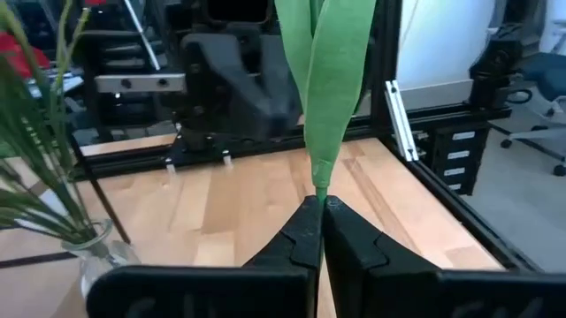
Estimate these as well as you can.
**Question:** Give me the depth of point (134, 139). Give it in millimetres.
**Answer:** 678

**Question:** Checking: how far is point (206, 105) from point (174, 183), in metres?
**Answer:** 0.371

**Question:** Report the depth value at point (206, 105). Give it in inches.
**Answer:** 7.0

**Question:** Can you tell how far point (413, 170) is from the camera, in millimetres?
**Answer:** 474

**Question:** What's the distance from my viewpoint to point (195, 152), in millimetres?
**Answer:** 557

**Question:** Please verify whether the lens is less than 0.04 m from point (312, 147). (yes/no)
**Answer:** no

